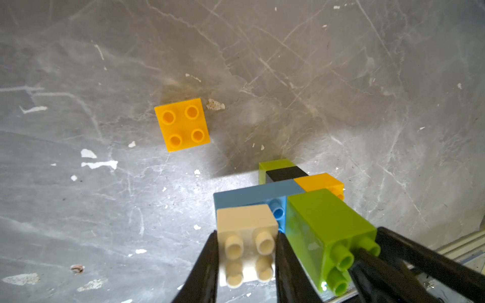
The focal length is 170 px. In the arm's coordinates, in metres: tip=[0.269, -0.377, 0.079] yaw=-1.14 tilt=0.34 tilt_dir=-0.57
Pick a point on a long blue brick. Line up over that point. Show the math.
Long blue brick: pixel (270, 194)
Spot straight below the gripper: (243, 243)
Gap right in the picture: about 0.026 m
Gap up in the picture: about 0.012 m
Picture right, in the arm's axes = (cos(yaw), sin(yaw)) = (cos(-1.14), sin(-1.14)) = (0.418, -0.909)
Picture up, in the arm's axes = (-sin(yaw), cos(yaw)) = (0.909, 0.418)
Move = gap right * picture right + gap up * picture up = 0.026 * (0.418, -0.909) + 0.012 * (0.909, 0.418) = (0.022, -0.019) m
New position = tip + move = (0.269, -0.377) + (0.022, -0.019) = (0.291, -0.396) m
Length of the move = sqrt(0.022^2 + (-0.019)^2) = 0.029 m
Already lined up (within 0.02 m)? 0.029 >= 0.02, so no
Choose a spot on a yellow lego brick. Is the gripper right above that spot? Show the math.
Yellow lego brick: pixel (180, 117)
Spot straight below the gripper: (243, 243)
Gap right in the picture: about -0.030 m
Gap up in the picture: about 0.061 m
Picture right, in the arm's axes = (cos(yaw), sin(yaw)) = (cos(-1.14), sin(-1.14)) = (0.418, -0.909)
Picture up, in the arm's axes = (-sin(yaw), cos(yaw)) = (0.909, 0.418)
Move = gap right * picture right + gap up * picture up = -0.030 * (0.418, -0.909) + 0.061 * (0.909, 0.418) = (0.043, 0.053) m
New position = tip + move = (0.269, -0.377) + (0.043, 0.053) = (0.312, -0.324) m
Length of the move = sqrt(0.043^2 + 0.053^2) = 0.068 m
Lined up (within 0.02 m)? 0.068 >= 0.02, so no
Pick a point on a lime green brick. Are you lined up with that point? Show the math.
Lime green brick: pixel (327, 231)
Spot straight below the gripper: (243, 243)
Gap right in the picture: about 0.038 m
Gap up in the picture: about 0.014 m
Picture right, in the arm's axes = (cos(yaw), sin(yaw)) = (cos(-1.14), sin(-1.14)) = (0.418, -0.909)
Picture up, in the arm's axes = (-sin(yaw), cos(yaw)) = (0.909, 0.418)
Move = gap right * picture right + gap up * picture up = 0.038 * (0.418, -0.909) + 0.014 * (0.909, 0.418) = (0.029, -0.029) m
New position = tip + move = (0.269, -0.377) + (0.029, -0.029) = (0.298, -0.406) m
Length of the move = sqrt(0.029^2 + (-0.029)^2) = 0.041 m
Lined up (within 0.02 m)? 0.041 >= 0.02, so no
